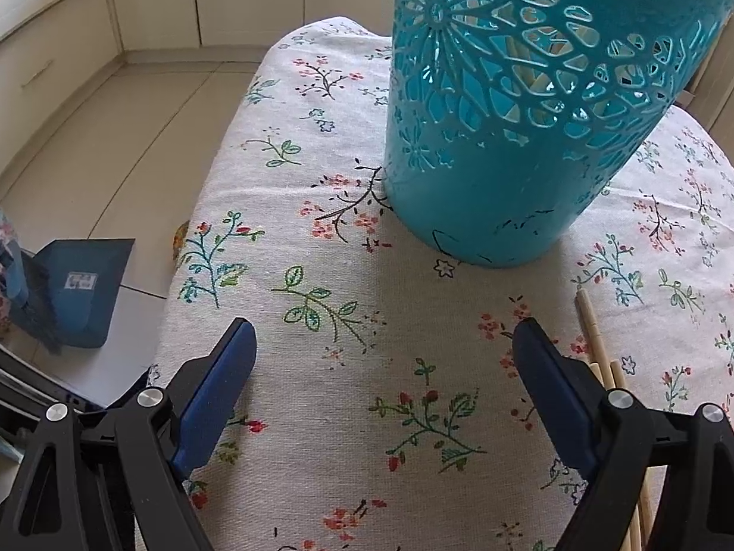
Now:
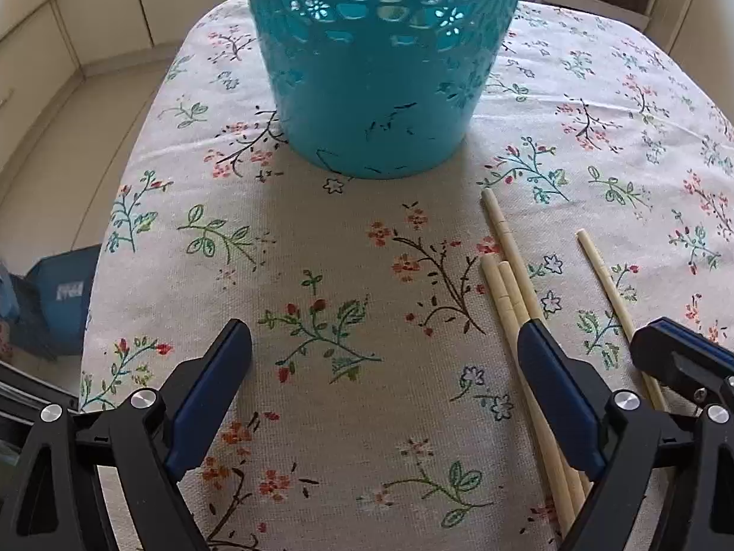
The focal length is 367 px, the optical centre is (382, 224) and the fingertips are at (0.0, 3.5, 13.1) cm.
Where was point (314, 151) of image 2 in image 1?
[430, 230]
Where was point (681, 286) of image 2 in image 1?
[720, 386]
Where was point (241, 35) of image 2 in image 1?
[331, 69]
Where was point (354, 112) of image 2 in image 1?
[495, 208]
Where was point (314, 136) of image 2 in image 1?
[437, 217]
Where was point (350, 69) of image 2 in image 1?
[509, 170]
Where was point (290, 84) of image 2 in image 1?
[431, 162]
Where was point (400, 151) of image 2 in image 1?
[517, 246]
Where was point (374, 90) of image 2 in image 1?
[524, 193]
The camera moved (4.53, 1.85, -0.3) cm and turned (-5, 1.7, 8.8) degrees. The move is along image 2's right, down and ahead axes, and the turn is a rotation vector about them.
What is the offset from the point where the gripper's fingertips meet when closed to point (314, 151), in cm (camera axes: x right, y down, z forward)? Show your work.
In image 1: (430, 230)
Lens distortion: small
Corrected for the turn = (430, 230) rotated by (5, -1.7, -8.8) degrees = (417, 191)
Disparity in x = 417 - 314 = 103 px
Pixels from centre = 417 - 382 = 35 px
Depth = (focal length * move right - pixels from centre * move ahead) / disparity = (367 * 4.53 - 35 * (-0.3)) / 103 = (1662.51 - (-10.5)) / 103 = 1673.01 / 103 = 16.2 cm
Right of the camera = (x - centre x) * depth / focal length = (314 - 382) * 16.2 / 367 = -3.0 cm
Down from the camera = (y - centre y) * depth / focal length = (151 - 224) * 16.2 / 367 = -3.2 cm
From the fingertips = (right, down, depth) - fingertips = (-3.0, -3.2, 16.2) - (0.0, 3.5, 13.1) = (-3.0, -6.7, 3.1) cm
Between the fingers? no
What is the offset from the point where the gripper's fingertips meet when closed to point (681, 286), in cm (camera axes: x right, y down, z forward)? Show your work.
In image 1: (720, 386)
Lens distortion: too large to triangulate
Depth by eye ~ 13.7 cm
Right of the camera ~ 15.1 cm
Down from the camera ~ 3.1 cm
From the fingertips = (right, down, depth) - fingertips = (15.1, 3.1, 13.7) - (0.0, 3.5, 13.1) = (15.1, -0.4, 0.6) cm
Between the fingers? no
